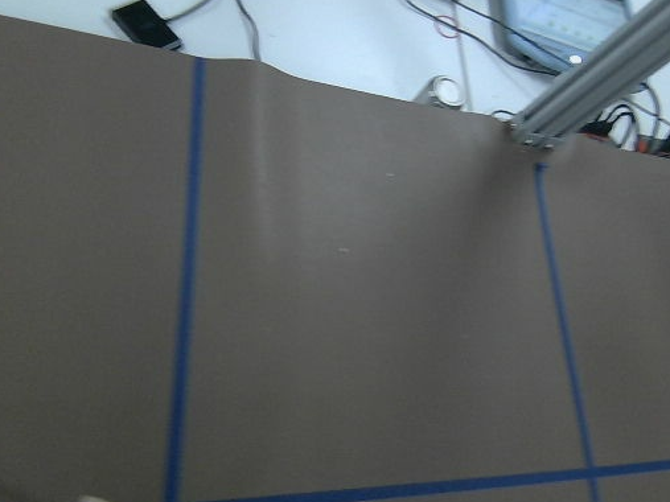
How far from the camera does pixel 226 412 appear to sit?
47.2 centimetres

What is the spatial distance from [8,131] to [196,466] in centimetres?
29.3

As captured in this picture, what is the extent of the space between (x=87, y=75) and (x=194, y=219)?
15.3 cm

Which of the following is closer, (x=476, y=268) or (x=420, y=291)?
(x=420, y=291)

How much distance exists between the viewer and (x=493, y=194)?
0.67m

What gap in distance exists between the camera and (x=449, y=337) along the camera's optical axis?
22.79 inches

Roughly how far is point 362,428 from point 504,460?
0.14 m

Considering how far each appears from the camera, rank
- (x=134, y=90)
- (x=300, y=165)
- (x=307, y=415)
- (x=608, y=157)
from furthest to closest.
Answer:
(x=608, y=157), (x=300, y=165), (x=134, y=90), (x=307, y=415)

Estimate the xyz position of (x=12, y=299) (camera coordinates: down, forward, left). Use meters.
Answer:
(0.034, 0.443, 0.227)

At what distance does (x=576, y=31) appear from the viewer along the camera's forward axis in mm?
1006

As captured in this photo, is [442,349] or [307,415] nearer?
[307,415]

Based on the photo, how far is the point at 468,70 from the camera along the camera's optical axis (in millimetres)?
889

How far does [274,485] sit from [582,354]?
14.12 inches

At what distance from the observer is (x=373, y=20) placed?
2.780 ft

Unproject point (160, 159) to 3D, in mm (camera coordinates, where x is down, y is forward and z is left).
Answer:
(-78, 527, 147)

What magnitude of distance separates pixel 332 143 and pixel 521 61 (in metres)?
0.49

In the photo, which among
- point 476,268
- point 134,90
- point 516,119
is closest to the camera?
point 134,90

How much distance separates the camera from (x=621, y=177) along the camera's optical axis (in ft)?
2.54

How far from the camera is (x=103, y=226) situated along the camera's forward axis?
487 millimetres

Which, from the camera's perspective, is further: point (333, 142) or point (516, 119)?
point (516, 119)

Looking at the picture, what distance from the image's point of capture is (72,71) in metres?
0.52

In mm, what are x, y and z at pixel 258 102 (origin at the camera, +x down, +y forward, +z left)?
(-141, 588, 73)

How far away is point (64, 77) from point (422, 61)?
49.9 cm
